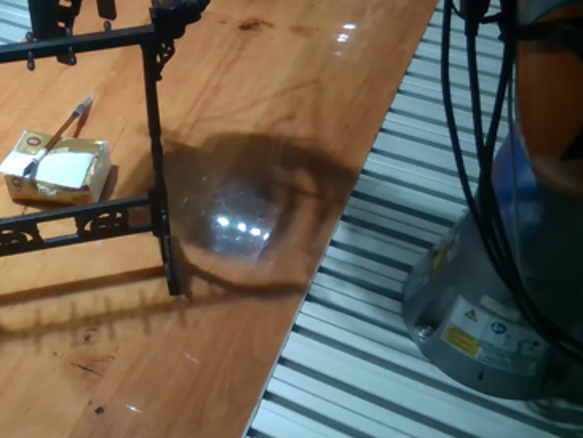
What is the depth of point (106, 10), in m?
0.854
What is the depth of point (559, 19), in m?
0.477
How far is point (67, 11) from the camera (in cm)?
76.3
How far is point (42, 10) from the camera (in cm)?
74.2
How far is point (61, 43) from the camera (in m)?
0.779
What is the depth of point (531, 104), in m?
0.509
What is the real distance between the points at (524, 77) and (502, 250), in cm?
21.5
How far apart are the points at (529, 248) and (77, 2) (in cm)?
49.8
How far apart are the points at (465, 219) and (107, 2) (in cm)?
45.5
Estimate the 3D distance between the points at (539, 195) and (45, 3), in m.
0.479
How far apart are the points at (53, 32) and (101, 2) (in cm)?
12.1
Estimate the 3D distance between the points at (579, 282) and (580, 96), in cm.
23.8
